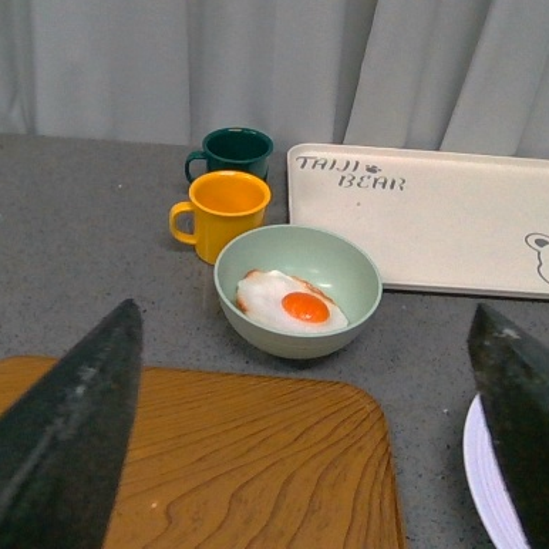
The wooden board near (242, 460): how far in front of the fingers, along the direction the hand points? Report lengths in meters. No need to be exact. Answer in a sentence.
The wooden board near (242, 460) lies ahead of the gripper tips, along the gripper axis, by 0.15 m.
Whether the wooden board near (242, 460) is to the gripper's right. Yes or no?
No.
